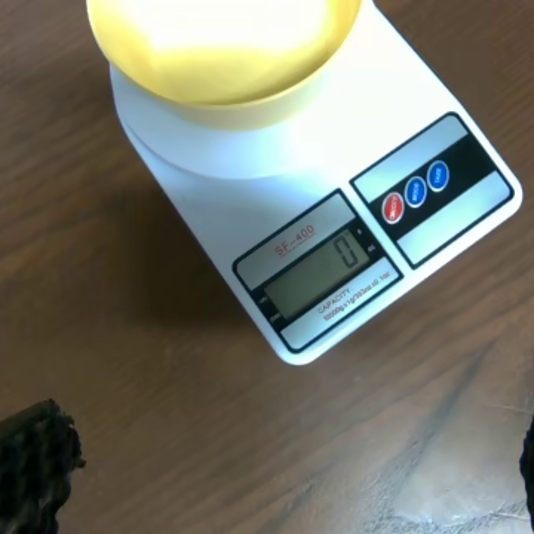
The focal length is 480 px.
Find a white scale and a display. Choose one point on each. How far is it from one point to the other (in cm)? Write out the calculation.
White scale: at (334, 200), depth ≈ 24.2 cm
Display: at (337, 260), depth ≈ 24.0 cm
Offset across the image ≈ 3.0 cm
Depth offset = 24.2 - 24.0 = 0.2 cm
Straight-line distance = √(offset across the image² + depth offset²) = √(3.0² + 0.2²) = 3.0 cm
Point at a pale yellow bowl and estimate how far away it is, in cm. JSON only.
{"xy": [226, 57], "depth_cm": 23.8}
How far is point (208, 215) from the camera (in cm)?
24.2
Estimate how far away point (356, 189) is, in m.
0.243
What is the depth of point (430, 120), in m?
0.248
